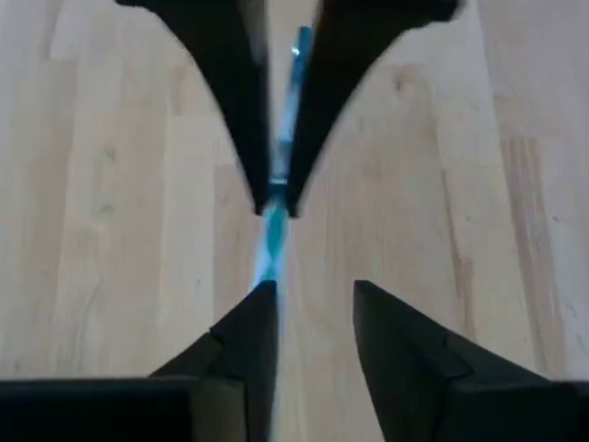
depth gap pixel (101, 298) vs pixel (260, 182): 0.20 m
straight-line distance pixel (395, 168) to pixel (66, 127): 0.31 m
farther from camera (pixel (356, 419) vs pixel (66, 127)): Pixel (66, 127)
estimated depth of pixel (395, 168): 0.33 m
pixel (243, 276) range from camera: 0.32 m
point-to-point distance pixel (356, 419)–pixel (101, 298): 0.23 m
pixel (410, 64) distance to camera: 0.35 m
